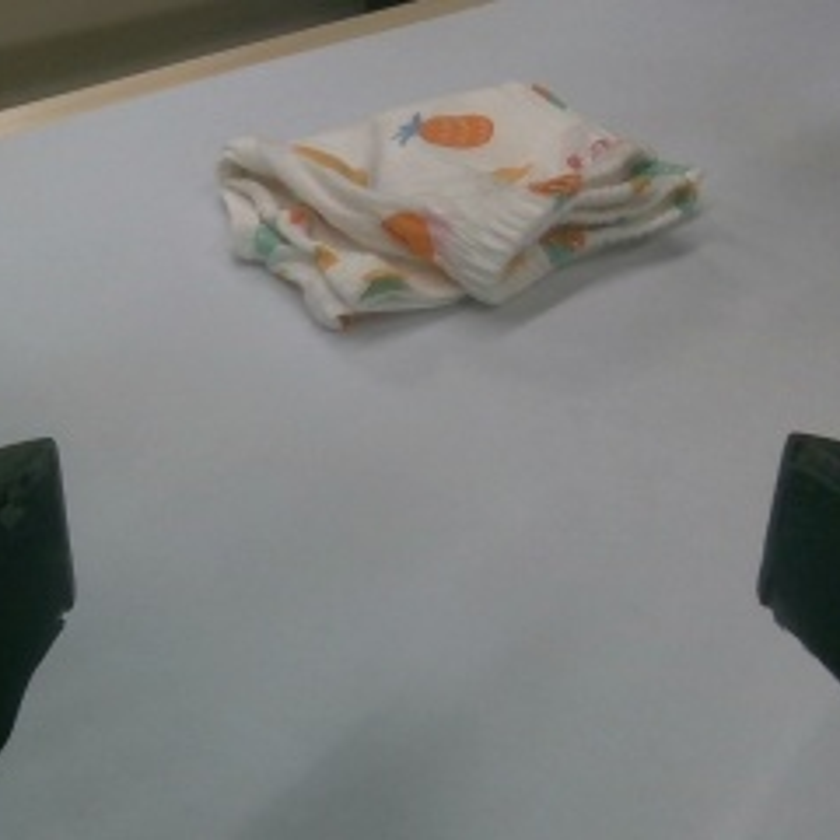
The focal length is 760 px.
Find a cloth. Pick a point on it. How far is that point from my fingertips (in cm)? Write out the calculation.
Where the fingertips would meet: at (405, 470), depth ≈ 11.4 cm
Cloth: at (428, 204), depth ≈ 23.8 cm
Ahead = object depth - fingertip depth = 23.8 - 11.4 = 12.4 cm
Right of the fingertips ≈ 1.8 cm
Down from the fingertips ≈ -7.5 cm
Straight-line distance = √(ahead² + right² + down²) = √(12.4² + 1.8² + (-7.5)²) = 14.6 cm
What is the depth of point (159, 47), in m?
1.515
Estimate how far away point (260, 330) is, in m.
0.244
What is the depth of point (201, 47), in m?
1.572
